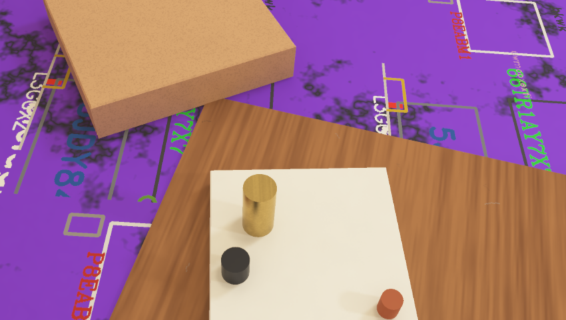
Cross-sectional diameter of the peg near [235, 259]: 1.2 centimetres
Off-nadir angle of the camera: 38°
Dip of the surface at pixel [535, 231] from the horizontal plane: 0°
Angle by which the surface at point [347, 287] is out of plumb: 90°
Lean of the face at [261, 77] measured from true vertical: 0°
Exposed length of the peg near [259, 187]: 2.9 centimetres
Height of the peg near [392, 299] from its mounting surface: 1.0 centimetres
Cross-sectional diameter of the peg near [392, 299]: 0.9 centimetres
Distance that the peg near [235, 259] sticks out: 1.1 centimetres
